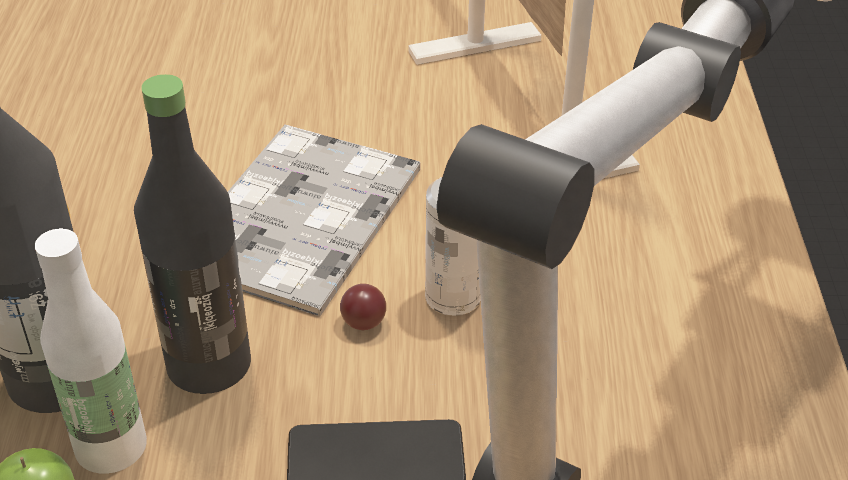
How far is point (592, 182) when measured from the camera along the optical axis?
0.603 meters

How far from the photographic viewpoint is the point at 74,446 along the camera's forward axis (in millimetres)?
990

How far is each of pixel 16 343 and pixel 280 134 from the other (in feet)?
1.397

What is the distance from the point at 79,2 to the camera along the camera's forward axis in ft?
5.038

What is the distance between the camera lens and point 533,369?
68.6cm

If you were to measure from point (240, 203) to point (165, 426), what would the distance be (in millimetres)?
281

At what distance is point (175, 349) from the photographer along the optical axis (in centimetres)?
103.1

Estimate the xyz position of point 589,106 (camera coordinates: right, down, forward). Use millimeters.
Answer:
(93, -75, 681)

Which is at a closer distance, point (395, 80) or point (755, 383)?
point (755, 383)

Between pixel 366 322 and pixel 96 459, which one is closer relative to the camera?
pixel 96 459

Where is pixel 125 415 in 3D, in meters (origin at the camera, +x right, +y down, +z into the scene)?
(-0.239, 0.140, 0.970)

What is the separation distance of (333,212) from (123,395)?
1.118 feet

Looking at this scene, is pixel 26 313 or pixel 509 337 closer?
pixel 509 337

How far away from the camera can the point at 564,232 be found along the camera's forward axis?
591mm

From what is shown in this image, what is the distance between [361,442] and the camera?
1.015 meters

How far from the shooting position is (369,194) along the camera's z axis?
1.247 m

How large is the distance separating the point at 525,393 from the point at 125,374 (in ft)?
1.256
